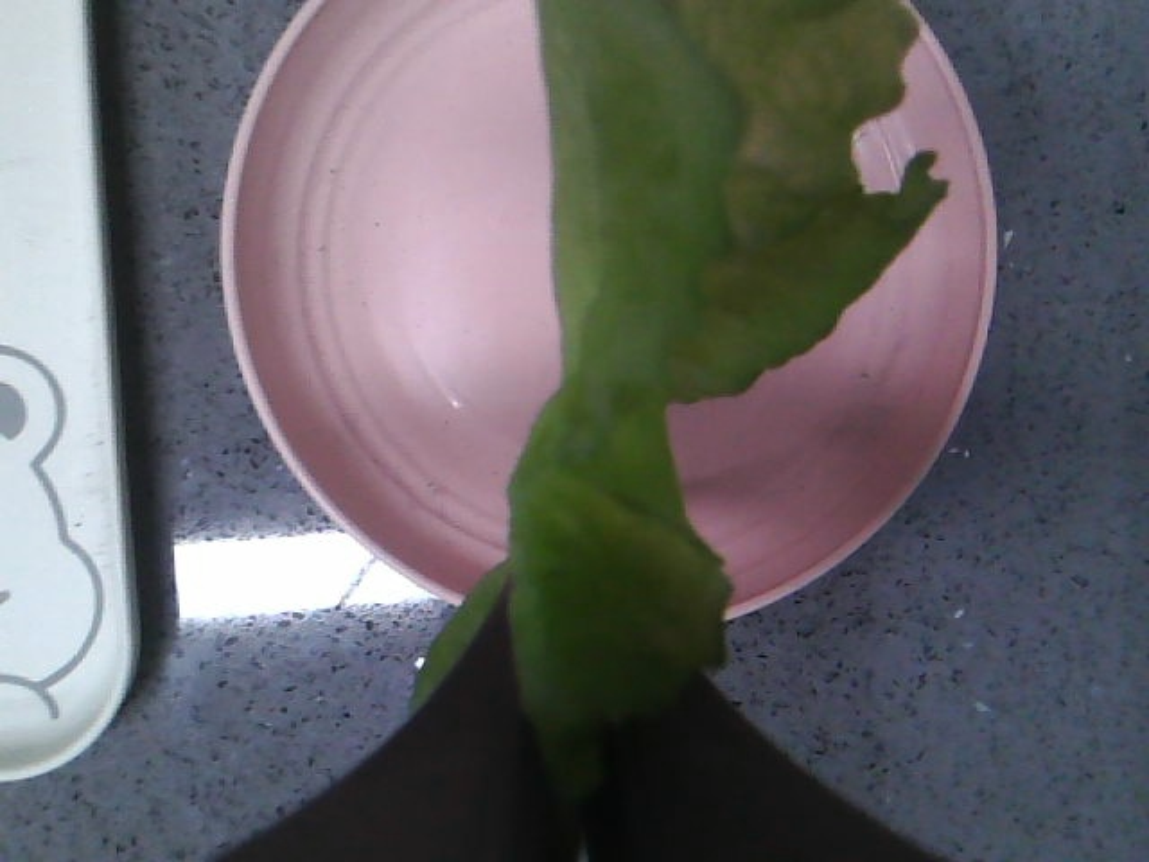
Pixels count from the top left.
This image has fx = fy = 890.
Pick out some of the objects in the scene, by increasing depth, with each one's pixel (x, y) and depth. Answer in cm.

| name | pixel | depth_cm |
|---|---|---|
| white tray | [69, 633] | 24.0 |
| pink plate | [394, 324] | 24.6 |

